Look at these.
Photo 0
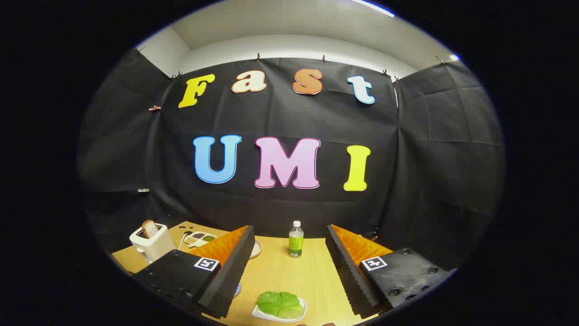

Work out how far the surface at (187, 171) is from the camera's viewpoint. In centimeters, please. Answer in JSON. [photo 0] {"value_cm": 78.9}
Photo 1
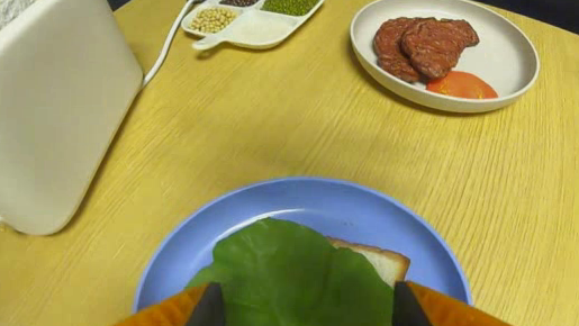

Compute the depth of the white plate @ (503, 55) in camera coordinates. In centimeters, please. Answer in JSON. {"value_cm": 33.8}
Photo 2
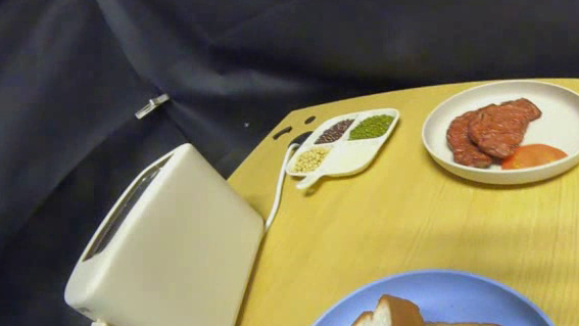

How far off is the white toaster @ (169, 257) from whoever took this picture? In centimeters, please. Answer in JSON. {"value_cm": 28.5}
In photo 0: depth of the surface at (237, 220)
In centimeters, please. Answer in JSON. {"value_cm": 80.2}
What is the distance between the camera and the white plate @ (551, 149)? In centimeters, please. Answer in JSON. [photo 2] {"value_cm": 25.5}
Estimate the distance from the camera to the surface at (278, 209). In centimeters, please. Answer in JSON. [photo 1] {"value_cm": 24.5}
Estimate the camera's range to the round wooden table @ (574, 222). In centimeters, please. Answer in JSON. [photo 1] {"value_cm": 22.2}
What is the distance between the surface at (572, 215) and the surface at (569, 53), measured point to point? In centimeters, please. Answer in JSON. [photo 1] {"value_cm": 26.8}
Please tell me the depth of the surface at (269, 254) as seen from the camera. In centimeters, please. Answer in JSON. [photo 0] {"value_cm": 57.4}
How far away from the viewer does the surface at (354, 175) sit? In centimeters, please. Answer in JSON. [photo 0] {"value_cm": 81.8}
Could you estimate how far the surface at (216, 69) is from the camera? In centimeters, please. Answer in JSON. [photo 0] {"value_cm": 76.9}
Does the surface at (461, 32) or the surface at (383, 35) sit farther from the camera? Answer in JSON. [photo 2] {"value": "surface at (383, 35)"}
